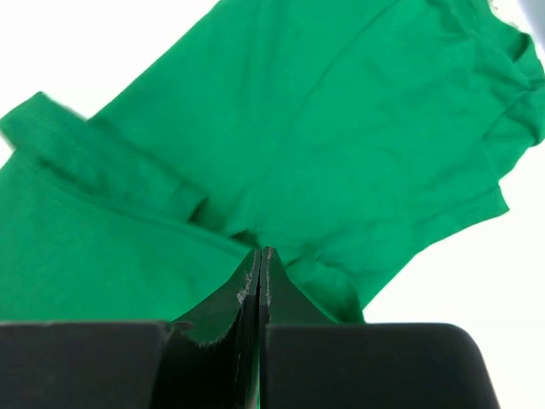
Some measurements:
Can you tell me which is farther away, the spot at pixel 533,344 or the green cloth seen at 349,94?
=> The spot at pixel 533,344
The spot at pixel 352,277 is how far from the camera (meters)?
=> 0.253 m
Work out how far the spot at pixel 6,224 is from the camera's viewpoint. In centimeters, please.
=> 21.3 cm
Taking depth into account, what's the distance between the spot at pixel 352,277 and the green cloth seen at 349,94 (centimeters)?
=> 12.3 cm
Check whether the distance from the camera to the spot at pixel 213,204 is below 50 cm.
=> Yes
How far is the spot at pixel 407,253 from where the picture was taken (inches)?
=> 10.2 in
